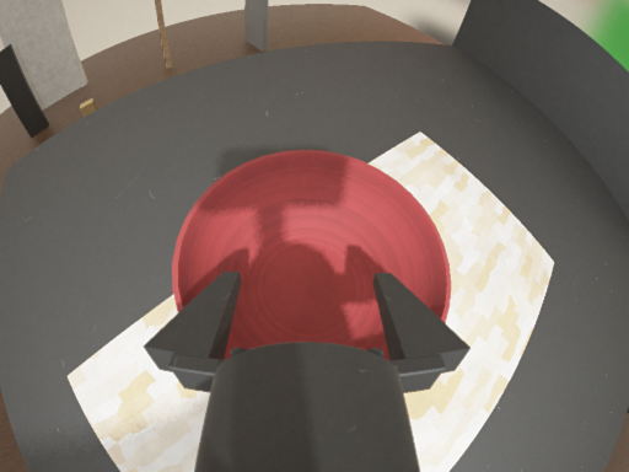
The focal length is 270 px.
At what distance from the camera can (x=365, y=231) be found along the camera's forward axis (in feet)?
0.58

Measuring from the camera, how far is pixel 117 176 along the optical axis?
7.72 inches

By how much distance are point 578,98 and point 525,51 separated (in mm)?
175

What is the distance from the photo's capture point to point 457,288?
0.18 metres

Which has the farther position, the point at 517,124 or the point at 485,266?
the point at 517,124

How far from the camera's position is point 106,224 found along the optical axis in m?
0.17

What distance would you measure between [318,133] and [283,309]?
17.2 centimetres

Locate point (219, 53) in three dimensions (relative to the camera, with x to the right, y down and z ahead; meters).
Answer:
(-0.954, -1.827, 2.116)

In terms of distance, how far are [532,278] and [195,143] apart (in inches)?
13.79

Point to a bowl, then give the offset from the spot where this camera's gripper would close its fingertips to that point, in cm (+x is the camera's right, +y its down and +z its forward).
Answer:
(310, 248), offset (0.0, -1.0, 6.3)

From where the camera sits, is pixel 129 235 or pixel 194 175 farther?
pixel 194 175

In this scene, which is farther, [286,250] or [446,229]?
[446,229]

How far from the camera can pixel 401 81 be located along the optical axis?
33.8cm

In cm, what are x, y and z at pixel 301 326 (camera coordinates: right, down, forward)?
(-0.8, 5.4, 15.4)

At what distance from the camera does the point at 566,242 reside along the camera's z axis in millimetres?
231

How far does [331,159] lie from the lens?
0.16 metres

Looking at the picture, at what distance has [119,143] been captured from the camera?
0.22m

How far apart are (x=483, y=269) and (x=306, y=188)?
0.531 feet
